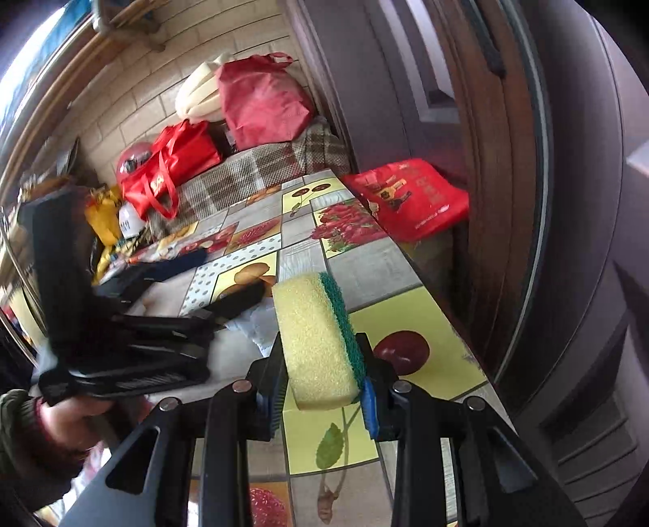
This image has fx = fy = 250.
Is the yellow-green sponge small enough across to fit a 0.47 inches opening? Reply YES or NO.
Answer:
NO
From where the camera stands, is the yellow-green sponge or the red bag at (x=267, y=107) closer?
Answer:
the yellow-green sponge
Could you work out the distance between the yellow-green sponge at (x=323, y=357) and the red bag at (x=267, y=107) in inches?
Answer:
28.4 inches
